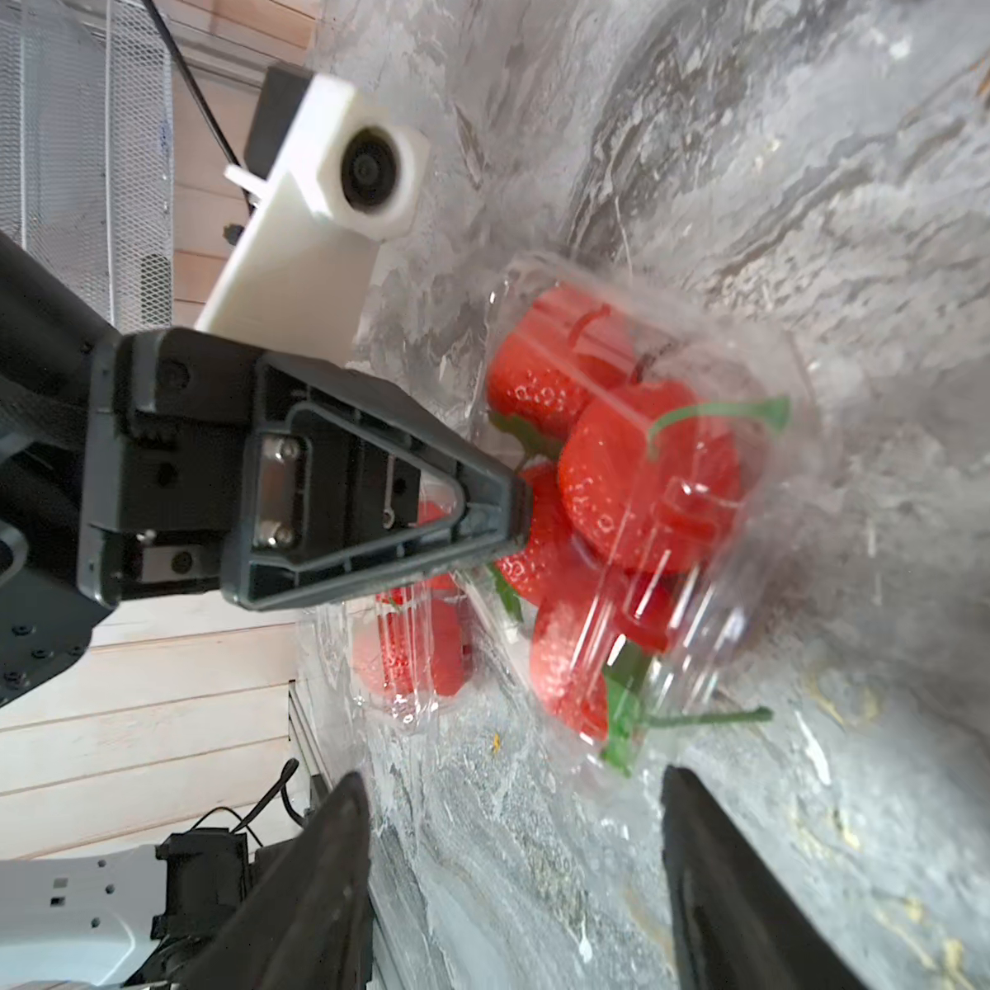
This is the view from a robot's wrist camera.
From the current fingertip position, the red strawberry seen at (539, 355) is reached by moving 0.3 cm to the right, 5.4 cm up and 7.2 cm forward.
